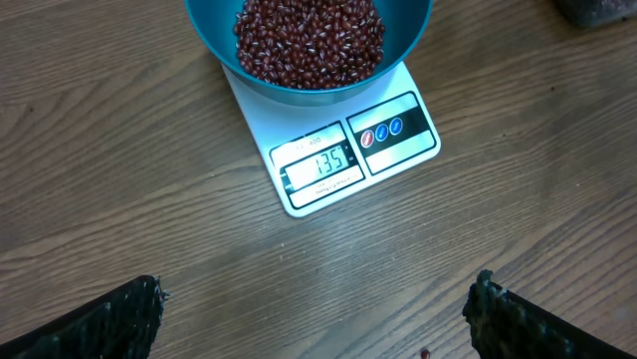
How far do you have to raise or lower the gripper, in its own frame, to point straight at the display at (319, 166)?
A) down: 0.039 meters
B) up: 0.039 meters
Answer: A
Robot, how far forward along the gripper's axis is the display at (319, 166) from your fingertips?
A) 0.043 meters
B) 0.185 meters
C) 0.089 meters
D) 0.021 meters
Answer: B
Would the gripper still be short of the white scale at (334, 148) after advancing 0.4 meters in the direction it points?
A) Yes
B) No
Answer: B
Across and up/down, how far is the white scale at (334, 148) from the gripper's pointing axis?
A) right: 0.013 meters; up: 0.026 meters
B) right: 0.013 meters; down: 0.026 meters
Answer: B
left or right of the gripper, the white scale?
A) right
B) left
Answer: A
